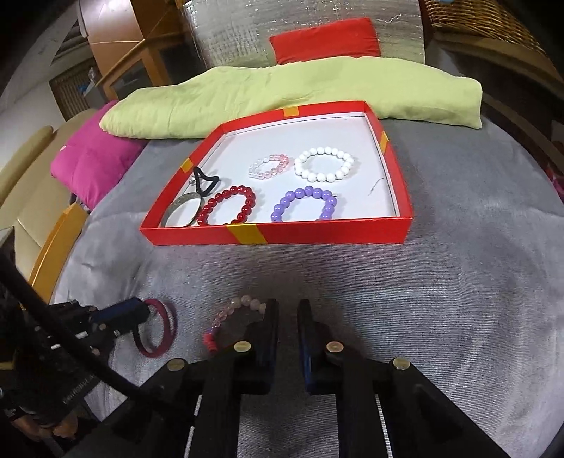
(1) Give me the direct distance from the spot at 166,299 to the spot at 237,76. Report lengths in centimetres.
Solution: Around 51 cm, point to point.
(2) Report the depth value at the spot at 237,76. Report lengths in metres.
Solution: Approximately 0.39 m.
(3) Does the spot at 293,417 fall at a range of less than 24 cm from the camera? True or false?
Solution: True
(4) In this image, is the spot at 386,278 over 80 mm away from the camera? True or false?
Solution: True
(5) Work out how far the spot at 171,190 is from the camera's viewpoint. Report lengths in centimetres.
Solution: Close to 25 cm.
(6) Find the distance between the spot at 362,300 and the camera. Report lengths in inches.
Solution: The camera is 5 in from the spot at 362,300.
